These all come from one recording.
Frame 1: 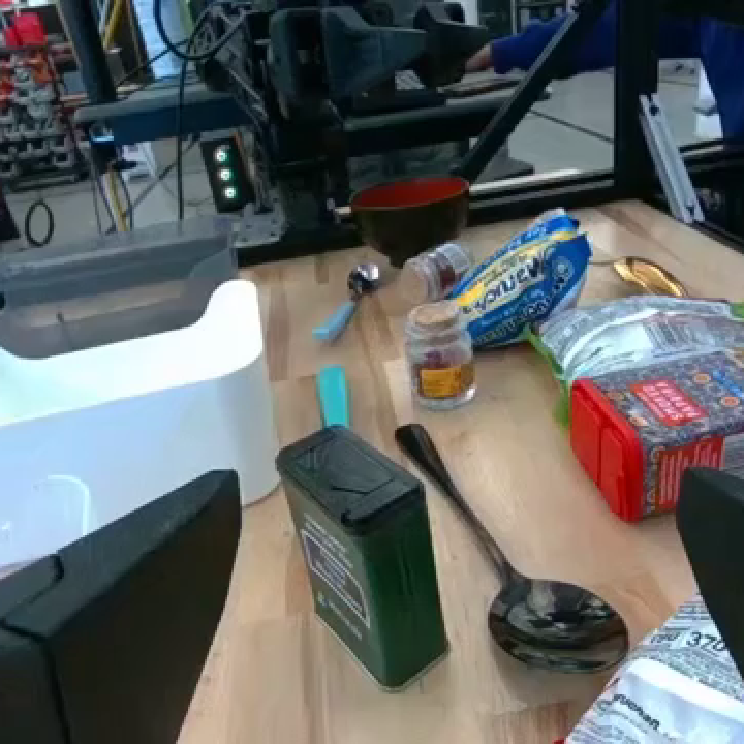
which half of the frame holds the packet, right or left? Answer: right
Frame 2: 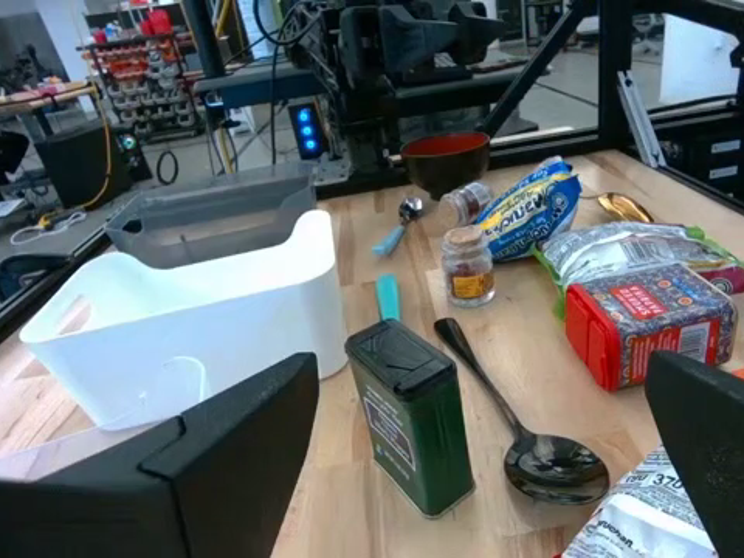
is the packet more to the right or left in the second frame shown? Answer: right
